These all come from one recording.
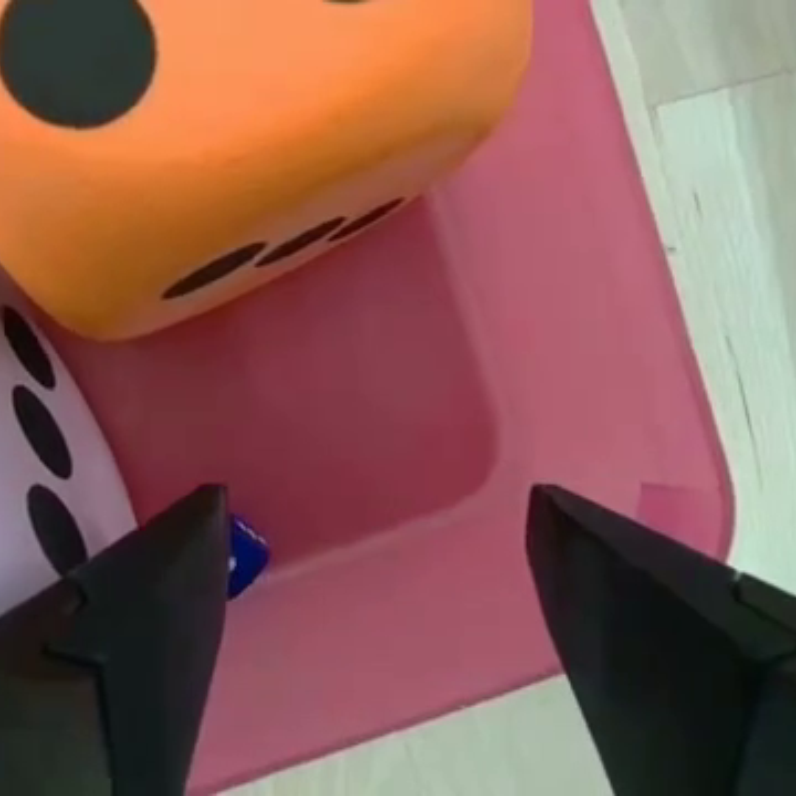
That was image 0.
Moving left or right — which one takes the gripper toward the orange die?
left
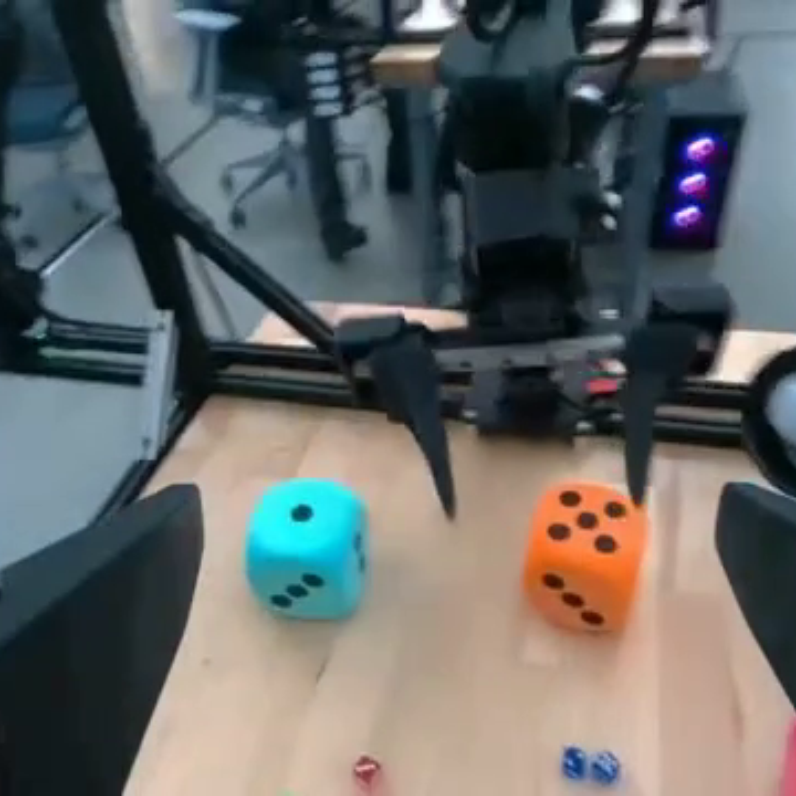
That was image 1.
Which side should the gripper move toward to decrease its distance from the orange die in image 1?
right
